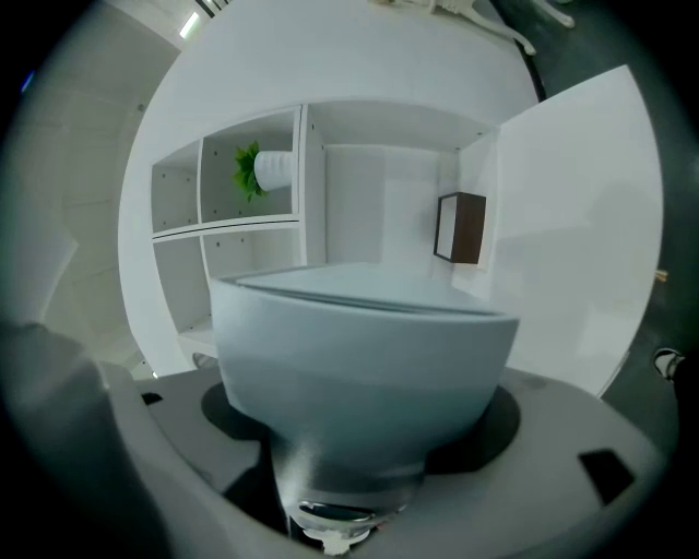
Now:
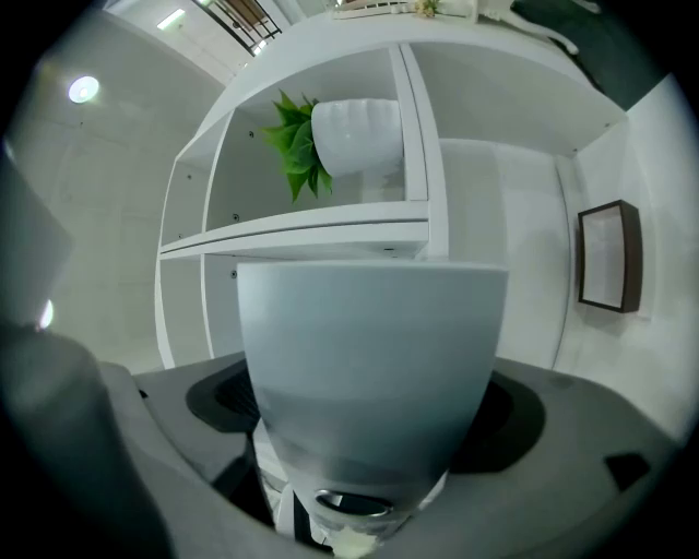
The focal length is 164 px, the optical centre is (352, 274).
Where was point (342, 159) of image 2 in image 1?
[270, 186]
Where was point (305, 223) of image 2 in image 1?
[256, 221]
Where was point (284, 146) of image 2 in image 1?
[243, 184]
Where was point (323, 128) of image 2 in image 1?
[260, 173]
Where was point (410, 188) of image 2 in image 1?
[292, 206]
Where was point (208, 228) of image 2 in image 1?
[202, 221]
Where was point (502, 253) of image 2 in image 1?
[379, 222]
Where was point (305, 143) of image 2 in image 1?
[253, 183]
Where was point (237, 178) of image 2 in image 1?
[212, 186]
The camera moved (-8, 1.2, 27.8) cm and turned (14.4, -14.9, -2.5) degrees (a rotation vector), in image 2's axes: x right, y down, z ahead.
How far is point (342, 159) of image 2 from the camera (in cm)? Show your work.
In image 1: (270, 186)
Lens distortion: too large to triangulate
Depth by eye ≈ 18.0 cm
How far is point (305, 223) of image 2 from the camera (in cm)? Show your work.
In image 1: (256, 221)
Lens distortion: too large to triangulate
Depth by eye ≈ 15.1 cm
